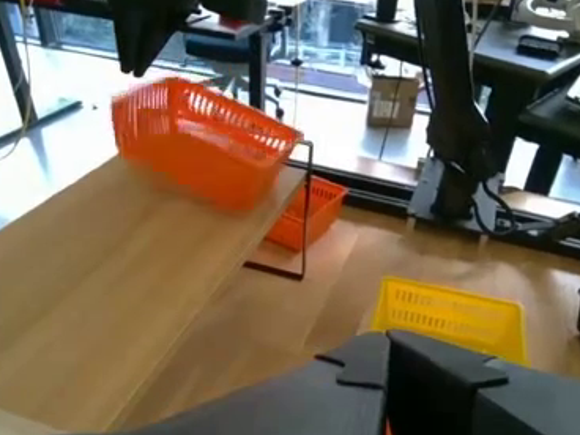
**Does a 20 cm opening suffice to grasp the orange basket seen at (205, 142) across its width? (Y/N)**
Y

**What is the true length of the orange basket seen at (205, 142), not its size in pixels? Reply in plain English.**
End to end, the orange basket seen at (205, 142) spans about 17.7 cm.

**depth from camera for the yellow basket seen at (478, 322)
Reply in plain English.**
The estimated depth of the yellow basket seen at (478, 322) from the camera is 56.9 cm.

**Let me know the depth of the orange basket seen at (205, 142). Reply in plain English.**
Seen from the camera, the orange basket seen at (205, 142) lies at a depth of 49.3 cm.

